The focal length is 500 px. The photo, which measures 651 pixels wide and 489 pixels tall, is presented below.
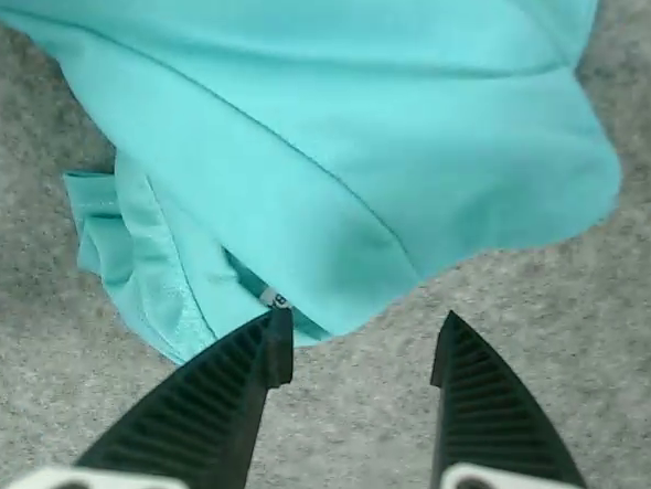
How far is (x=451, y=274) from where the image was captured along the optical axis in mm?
184

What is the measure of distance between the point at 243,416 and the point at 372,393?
0.129m

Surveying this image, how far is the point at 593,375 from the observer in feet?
0.677

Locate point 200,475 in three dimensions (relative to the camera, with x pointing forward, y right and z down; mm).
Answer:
(80, -20, 37)

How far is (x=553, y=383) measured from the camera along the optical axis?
209mm

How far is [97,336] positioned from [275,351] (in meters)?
0.117

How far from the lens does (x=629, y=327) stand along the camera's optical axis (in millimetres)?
194

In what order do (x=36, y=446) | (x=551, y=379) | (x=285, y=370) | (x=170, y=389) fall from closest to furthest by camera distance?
(x=170, y=389) → (x=285, y=370) → (x=551, y=379) → (x=36, y=446)

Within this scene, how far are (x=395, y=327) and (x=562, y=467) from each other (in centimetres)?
12.0

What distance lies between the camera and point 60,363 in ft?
0.690

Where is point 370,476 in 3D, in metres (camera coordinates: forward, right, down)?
(0.241, 0.022, 0.112)

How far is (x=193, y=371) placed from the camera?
0.103 m

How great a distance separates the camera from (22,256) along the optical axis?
0.609 feet

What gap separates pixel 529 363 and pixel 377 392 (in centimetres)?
6.4

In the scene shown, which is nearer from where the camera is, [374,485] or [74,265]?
[74,265]

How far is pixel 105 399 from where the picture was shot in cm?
22.0

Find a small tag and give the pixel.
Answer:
(280, 299)

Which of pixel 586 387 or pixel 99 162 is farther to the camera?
pixel 586 387
